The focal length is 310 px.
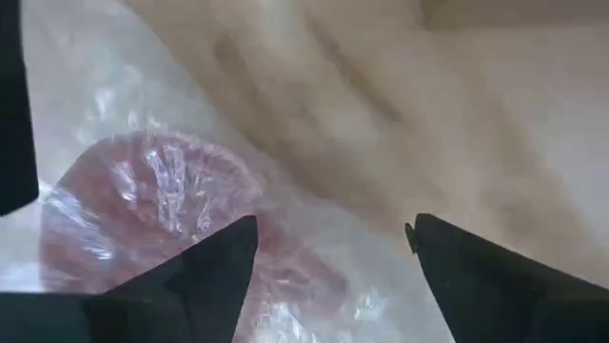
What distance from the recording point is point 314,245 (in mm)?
197

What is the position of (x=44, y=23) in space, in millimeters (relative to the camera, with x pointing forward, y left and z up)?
(214, 183, 104)

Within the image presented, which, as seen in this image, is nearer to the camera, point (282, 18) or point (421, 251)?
point (421, 251)

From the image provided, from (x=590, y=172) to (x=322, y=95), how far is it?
0.163 metres

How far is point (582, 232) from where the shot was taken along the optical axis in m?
0.178

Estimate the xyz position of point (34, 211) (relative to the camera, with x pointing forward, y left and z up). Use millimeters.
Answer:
(217, 193, -28)

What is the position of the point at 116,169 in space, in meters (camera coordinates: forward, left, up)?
(0.195, 0.120, 0.002)

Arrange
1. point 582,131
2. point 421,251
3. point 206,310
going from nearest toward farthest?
point 206,310 < point 421,251 < point 582,131

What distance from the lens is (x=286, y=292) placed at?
0.656ft

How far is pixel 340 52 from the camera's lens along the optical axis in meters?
0.191

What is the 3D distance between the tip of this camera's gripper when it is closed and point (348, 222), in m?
0.088

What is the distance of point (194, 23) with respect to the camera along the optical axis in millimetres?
201

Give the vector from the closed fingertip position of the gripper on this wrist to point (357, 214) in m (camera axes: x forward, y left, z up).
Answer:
(0.084, -0.022, -0.008)

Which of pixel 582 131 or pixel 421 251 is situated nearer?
pixel 421 251

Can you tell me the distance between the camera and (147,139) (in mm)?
194

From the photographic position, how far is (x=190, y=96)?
0.203 metres

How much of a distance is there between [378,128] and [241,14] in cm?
11.4

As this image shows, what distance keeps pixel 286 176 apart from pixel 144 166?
3.50 inches

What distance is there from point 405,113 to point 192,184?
13.7 centimetres

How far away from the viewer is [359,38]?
189mm

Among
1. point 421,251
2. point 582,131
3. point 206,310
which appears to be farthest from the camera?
point 582,131

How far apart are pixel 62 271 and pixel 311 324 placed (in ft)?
0.549

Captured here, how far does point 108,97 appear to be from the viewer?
0.689 ft

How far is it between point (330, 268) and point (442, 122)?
0.113 meters

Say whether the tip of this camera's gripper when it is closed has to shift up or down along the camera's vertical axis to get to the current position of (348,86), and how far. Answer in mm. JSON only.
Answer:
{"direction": "up", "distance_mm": 72}

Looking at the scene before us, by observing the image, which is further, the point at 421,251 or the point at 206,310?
the point at 421,251

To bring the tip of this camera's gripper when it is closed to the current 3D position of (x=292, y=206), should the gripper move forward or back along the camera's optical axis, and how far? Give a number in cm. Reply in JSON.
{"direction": "forward", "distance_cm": 8.9}
